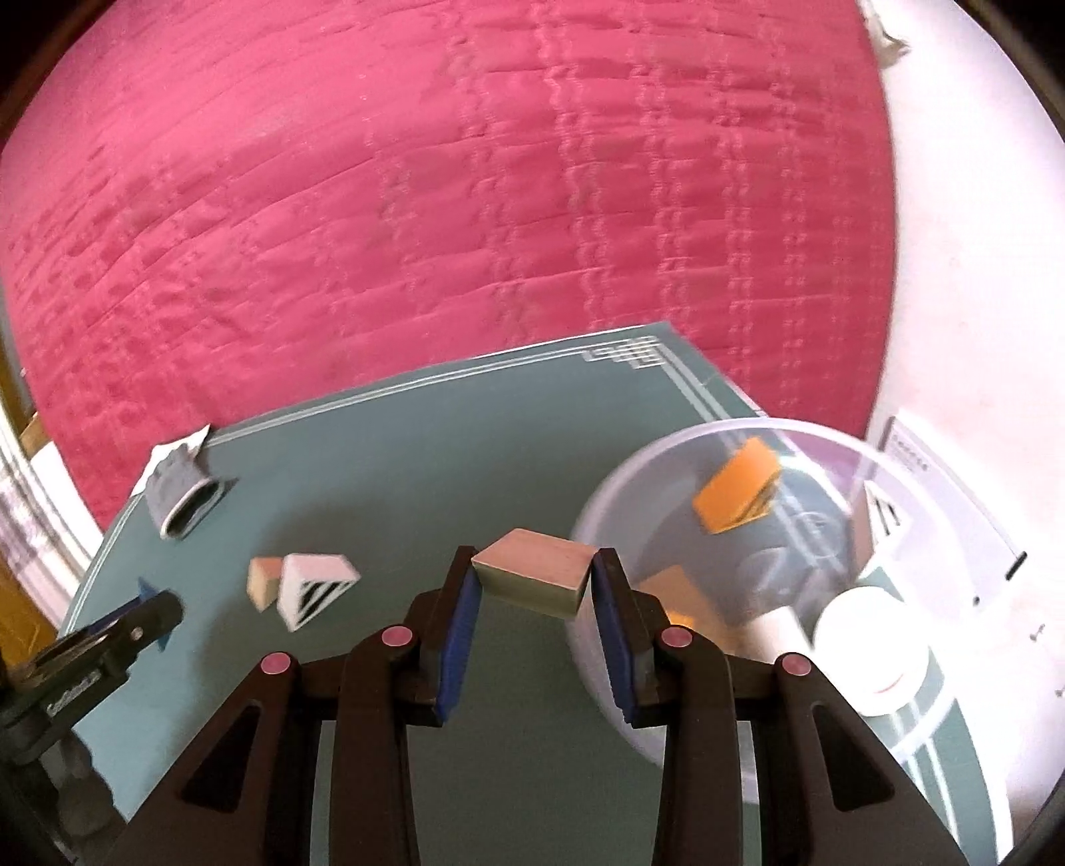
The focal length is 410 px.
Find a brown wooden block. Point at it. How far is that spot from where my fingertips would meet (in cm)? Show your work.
Where the fingertips would meet: pixel (537, 564), depth ≈ 12.9 cm
Brown wooden block: pixel (536, 572), depth ≈ 10.8 cm
Ahead = object depth - fingertip depth = 10.8 - 12.9 = -2.1 cm
Right of the fingertips ≈ 0.0 cm
Down from the fingertips ≈ -0.3 cm
Total distance = sqrt(ahead^2 + right^2 + down^2) = sqrt((-2.1)^2 + 0.0^2 + (-0.3)^2) = 2.1 cm
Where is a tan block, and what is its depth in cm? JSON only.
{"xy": [263, 579], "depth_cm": 22.0}
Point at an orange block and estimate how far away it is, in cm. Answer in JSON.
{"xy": [736, 489], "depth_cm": 21.9}
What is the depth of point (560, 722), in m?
0.15
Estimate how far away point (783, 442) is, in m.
0.24
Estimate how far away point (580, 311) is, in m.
0.47
